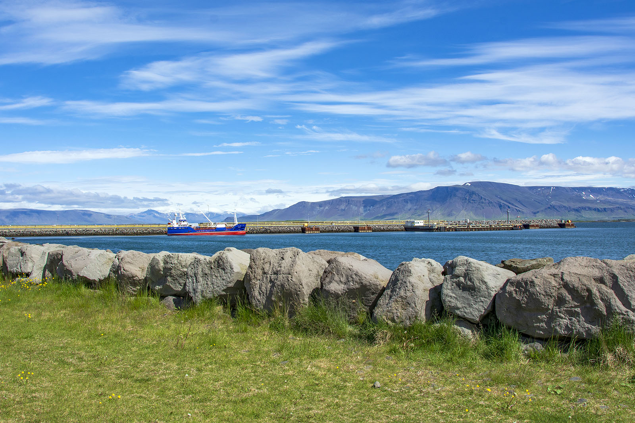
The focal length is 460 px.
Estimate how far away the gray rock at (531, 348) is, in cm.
696.1
